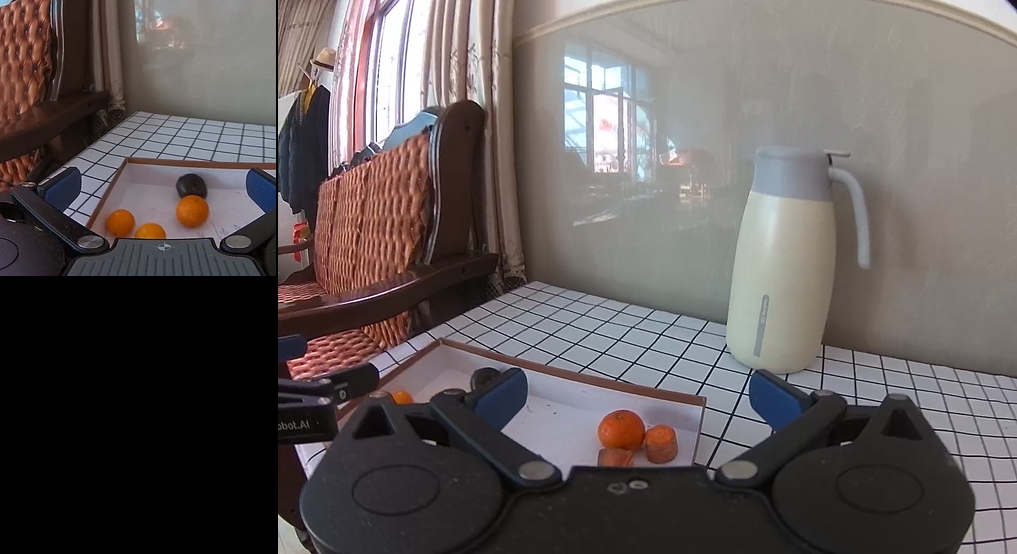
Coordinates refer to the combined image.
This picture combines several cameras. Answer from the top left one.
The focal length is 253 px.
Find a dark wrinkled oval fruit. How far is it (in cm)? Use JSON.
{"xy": [192, 185], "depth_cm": 31.6}
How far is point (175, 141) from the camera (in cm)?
52.3
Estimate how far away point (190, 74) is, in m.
0.654
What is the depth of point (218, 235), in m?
0.266
